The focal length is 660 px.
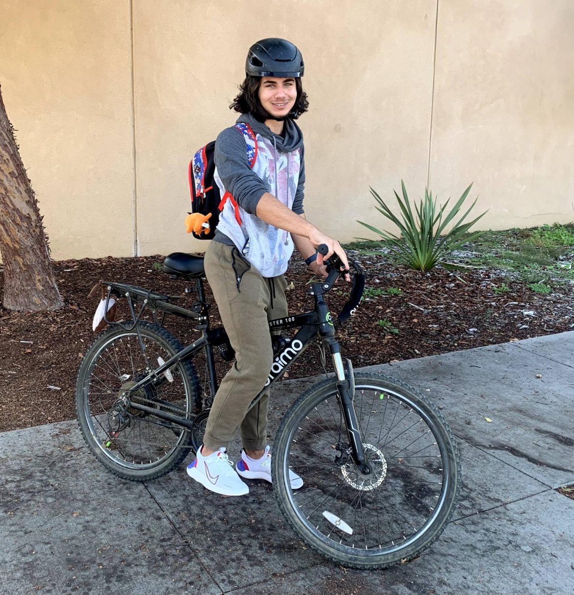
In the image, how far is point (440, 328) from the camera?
19.0 ft

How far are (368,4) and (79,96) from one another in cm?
378

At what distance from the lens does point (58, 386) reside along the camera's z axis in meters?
4.37

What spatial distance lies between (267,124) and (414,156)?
670 centimetres

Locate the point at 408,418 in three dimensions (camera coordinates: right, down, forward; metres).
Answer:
(0.74, 0.74, 4.07)

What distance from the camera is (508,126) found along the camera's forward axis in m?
9.95

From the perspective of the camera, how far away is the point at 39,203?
22.7 ft

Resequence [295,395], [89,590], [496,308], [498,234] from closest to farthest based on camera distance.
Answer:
[89,590], [295,395], [496,308], [498,234]

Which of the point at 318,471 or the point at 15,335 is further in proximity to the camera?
the point at 15,335

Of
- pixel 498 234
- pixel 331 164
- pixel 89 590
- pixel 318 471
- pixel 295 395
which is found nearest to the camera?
pixel 89 590

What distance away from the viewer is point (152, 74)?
718 cm

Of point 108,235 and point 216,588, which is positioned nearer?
point 216,588

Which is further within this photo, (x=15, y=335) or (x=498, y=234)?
(x=498, y=234)

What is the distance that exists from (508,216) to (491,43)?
102 inches

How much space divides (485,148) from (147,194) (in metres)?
5.22

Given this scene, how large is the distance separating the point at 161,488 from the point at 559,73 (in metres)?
9.55

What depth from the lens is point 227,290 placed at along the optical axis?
9.14 feet

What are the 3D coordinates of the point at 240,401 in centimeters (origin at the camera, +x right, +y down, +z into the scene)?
(-20, 44, 281)

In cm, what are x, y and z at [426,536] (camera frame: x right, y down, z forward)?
(56, 96, 266)

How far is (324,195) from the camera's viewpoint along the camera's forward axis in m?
8.47

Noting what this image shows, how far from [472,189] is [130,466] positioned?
784 centimetres

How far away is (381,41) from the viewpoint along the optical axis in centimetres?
844

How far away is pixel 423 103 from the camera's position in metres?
9.00
